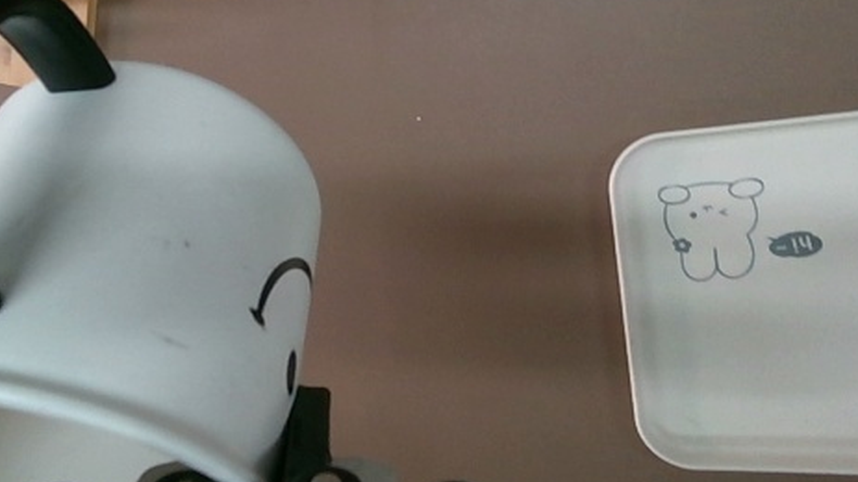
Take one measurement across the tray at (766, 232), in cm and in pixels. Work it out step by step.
True size: about 21.9 cm
Edges: (760, 123), (760, 469)
Size in pixels = 469 - 123 = 346 px
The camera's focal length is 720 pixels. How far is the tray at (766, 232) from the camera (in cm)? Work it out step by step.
Depth = focal length * true size / size in pixels = 720 * 21.9 / 346 = 45.6 cm
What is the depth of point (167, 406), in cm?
10.8
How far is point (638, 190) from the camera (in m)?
0.453
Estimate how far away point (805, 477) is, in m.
0.444
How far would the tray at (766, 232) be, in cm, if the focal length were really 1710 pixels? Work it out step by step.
Depth = focal length * true size / size in pixels = 1710 * 21.9 / 346 = 108.2 cm
